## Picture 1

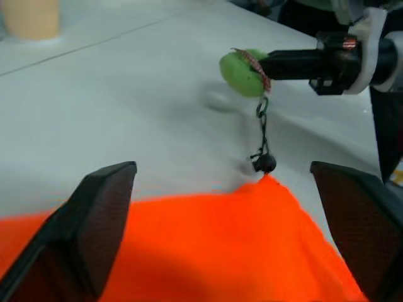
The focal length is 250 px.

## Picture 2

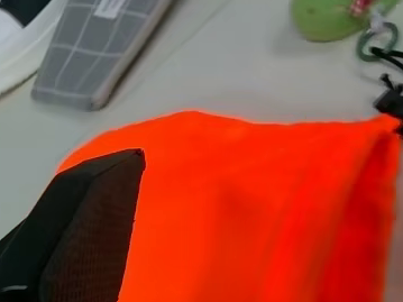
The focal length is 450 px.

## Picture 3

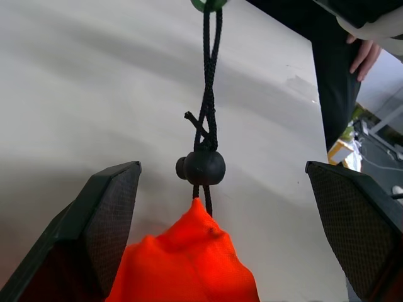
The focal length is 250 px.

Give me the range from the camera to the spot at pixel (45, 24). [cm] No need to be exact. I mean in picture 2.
Roughly 46 cm from the viewpoint.
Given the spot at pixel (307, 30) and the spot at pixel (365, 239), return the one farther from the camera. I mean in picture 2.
Probably the spot at pixel (307, 30).
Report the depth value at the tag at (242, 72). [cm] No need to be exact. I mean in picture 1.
Maybe 25 cm.
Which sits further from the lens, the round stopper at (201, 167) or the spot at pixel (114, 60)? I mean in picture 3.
The farther one is the spot at pixel (114, 60).
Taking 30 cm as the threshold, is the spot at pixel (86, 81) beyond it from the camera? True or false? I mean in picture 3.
False
